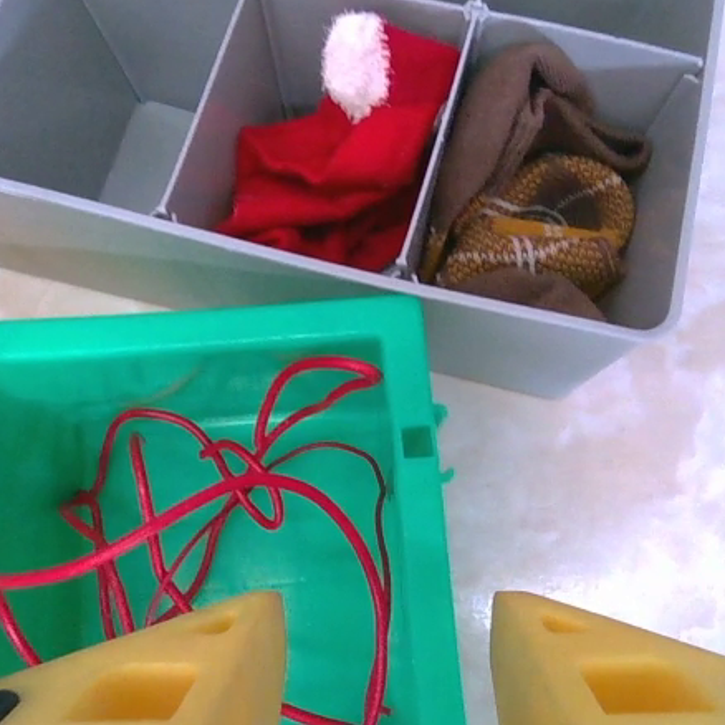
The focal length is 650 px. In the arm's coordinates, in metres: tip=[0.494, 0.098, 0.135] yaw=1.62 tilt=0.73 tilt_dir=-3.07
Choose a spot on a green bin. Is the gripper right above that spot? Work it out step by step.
Green bin: at (153, 335)
Where the gripper would land: (391, 604)
Offset right in the picture ≈ -0.054 m
Offset up in the picture ≈ 0.059 m
Picture right, in the arm's axes = (cos(yaw), sin(yaw)) = (cos(1.62), sin(1.62)) = (-0.049, 0.999)
Picture up, in the arm's axes = (-sin(yaw), cos(yaw)) = (-0.999, -0.049)
Move = offset right · picture right + offset up · picture up = -0.054 · (-0.049, 0.999) + 0.059 · (-0.999, -0.049) = (-0.056, -0.057) m
Goal = tip + move = (0.494, 0.098) + (-0.056, -0.057) = (0.438, 0.041) m
Length of the move = √((-0.056)² + (-0.057)²) = 0.080 m
Lined up (within 0.02 m)? 0.080 ≥ 0.02, so no
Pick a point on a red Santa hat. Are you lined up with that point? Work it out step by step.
Red Santa hat: at (335, 148)
Where the gripper would land: (391, 604)
Offset right in the picture ≈ -0.015 m
Offset up in the picture ≈ 0.120 m
Picture right, in the arm's axes = (cos(yaw), sin(yaw)) = (cos(1.62), sin(1.62)) = (-0.049, 0.999)
Picture up, in the arm's axes = (-sin(yaw), cos(yaw)) = (-0.999, -0.049)
Move = offset right · picture right + offset up · picture up = -0.015 · (-0.049, 0.999) + 0.120 · (-0.999, -0.049) = (-0.119, -0.021) m
Goal = tip + move = (0.494, 0.098) + (-0.119, -0.021) = (0.375, 0.077) m
Length of the move = √((-0.119)² + (-0.021)²) = 0.121 m
Lined up (within 0.02 m)? 0.121 ≥ 0.02, so no
